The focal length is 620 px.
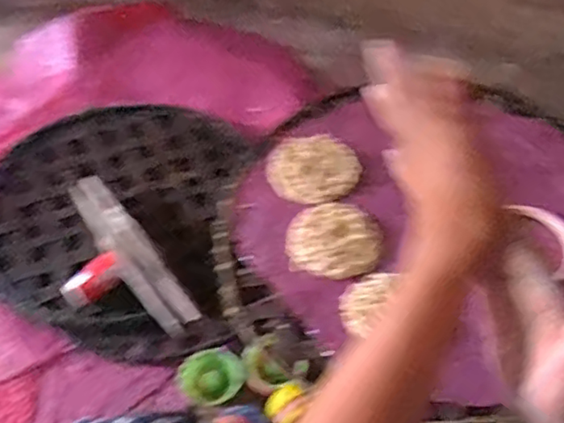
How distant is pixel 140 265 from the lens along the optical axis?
68.8 cm

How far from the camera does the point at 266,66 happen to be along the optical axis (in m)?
1.017

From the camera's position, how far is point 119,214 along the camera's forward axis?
730 mm

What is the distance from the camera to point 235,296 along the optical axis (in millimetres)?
520

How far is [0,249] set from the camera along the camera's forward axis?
790 millimetres

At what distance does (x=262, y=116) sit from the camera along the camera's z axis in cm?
94.0

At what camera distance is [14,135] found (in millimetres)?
925

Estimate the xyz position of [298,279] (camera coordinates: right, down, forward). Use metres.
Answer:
(0.015, 0.059, 0.529)

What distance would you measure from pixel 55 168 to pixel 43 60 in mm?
243

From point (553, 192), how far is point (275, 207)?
0.259m

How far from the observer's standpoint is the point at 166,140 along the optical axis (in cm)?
87.6

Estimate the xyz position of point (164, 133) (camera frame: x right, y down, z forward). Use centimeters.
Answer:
(-16.1, -10.6, 88.1)

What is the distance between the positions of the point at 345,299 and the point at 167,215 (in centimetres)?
37.6

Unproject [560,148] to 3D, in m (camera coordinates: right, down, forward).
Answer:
(0.272, -0.061, 0.588)

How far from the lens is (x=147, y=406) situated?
2.222ft

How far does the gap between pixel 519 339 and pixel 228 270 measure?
26.5 cm

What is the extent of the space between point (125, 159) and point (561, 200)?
570 mm

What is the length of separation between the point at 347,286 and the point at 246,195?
13.9 cm
